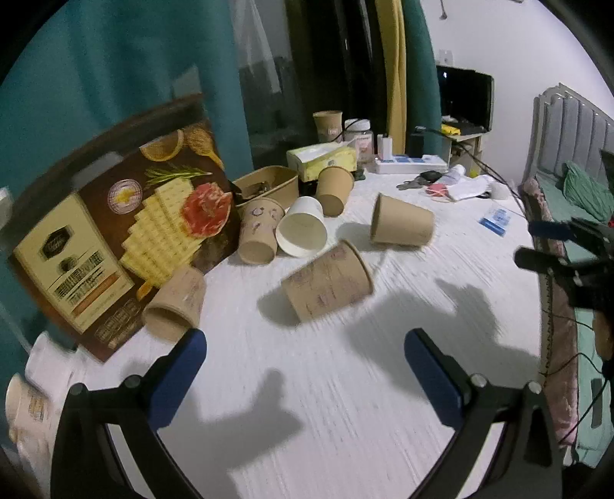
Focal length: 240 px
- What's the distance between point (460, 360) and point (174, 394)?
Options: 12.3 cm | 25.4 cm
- 25.4 cm
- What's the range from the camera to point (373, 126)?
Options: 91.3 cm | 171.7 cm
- 91.3 cm
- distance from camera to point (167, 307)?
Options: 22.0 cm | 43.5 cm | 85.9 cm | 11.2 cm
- 22.0 cm
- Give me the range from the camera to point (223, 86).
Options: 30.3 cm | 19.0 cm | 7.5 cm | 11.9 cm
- 30.3 cm
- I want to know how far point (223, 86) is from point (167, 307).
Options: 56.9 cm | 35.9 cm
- 35.9 cm
